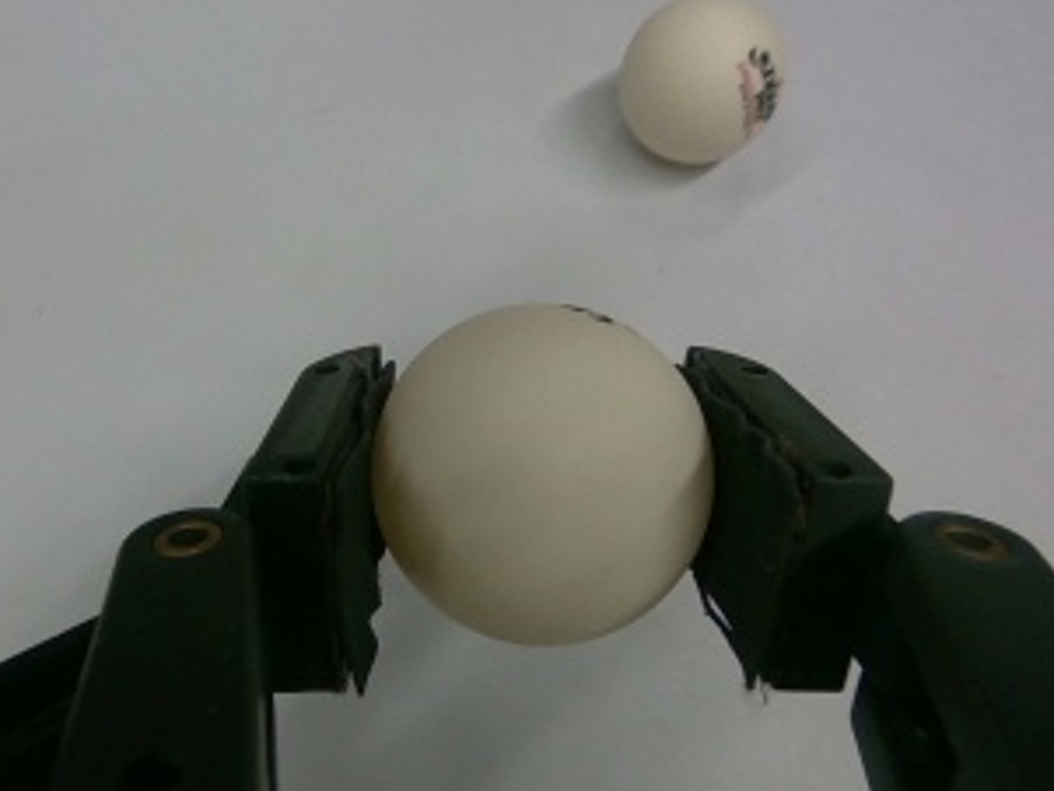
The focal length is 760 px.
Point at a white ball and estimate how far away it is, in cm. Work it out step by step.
Position in the image: (702, 78)
Edges: (621, 78), (782, 78)
Span in pixels = 782 - 621 = 161 px
Actual span ≈ 3.7 cm
Distance from the camera = focal length * actual span / span in pixels = 760 * 3.7 / 161 = 17.5 cm
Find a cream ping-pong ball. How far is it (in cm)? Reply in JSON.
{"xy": [541, 467], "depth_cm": 7.1}
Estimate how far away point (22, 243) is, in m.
0.193
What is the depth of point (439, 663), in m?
0.152
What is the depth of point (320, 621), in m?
0.077
